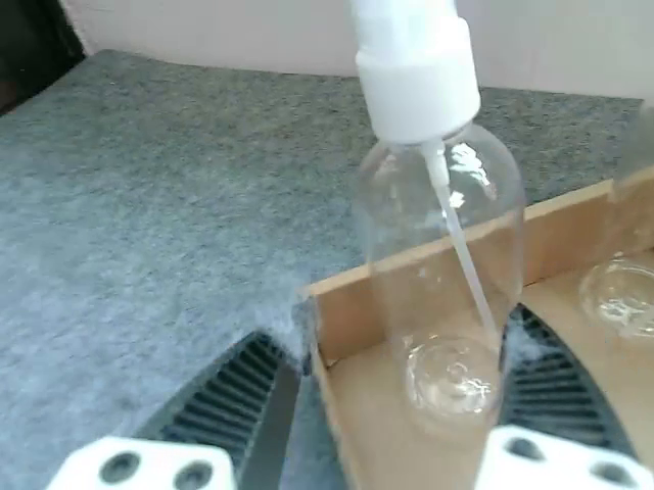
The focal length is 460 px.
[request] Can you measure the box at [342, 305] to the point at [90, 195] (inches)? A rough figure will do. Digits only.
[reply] 8
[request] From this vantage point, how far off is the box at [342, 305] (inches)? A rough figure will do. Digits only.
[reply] 6
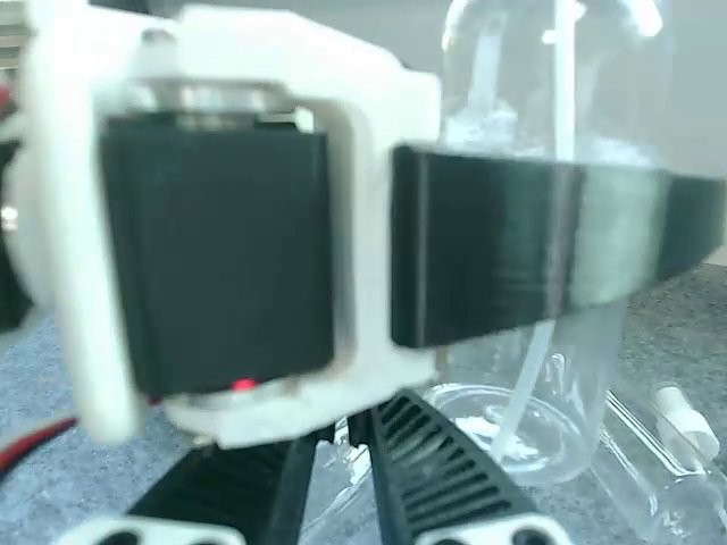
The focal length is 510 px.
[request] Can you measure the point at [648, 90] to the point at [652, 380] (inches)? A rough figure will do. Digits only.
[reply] 8
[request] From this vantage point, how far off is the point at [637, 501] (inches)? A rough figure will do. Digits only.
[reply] 9
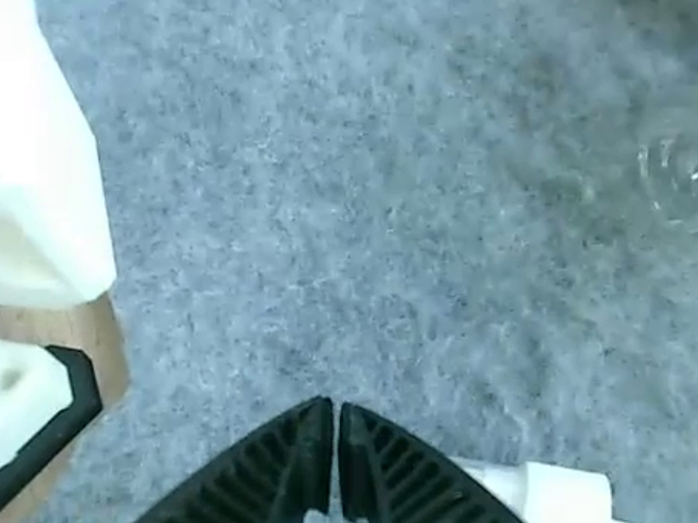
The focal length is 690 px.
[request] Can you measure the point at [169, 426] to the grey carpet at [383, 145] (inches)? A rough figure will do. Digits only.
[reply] 4
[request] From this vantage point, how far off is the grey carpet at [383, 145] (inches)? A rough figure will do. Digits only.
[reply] 7
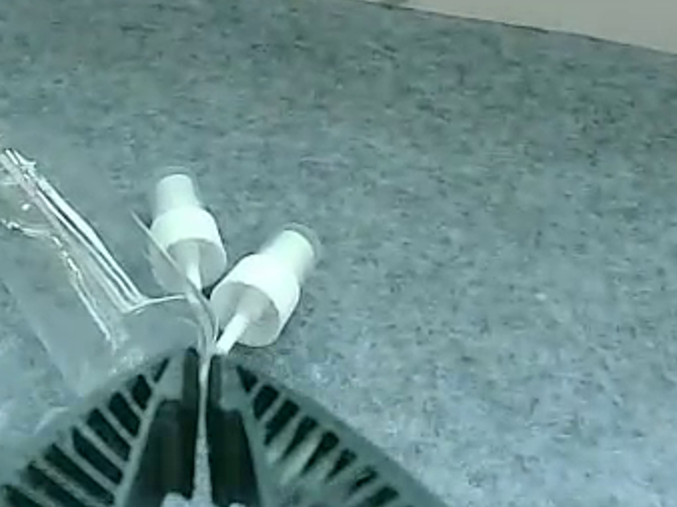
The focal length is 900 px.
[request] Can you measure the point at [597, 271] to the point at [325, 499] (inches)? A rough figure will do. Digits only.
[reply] 9
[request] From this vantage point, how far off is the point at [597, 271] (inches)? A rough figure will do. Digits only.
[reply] 12
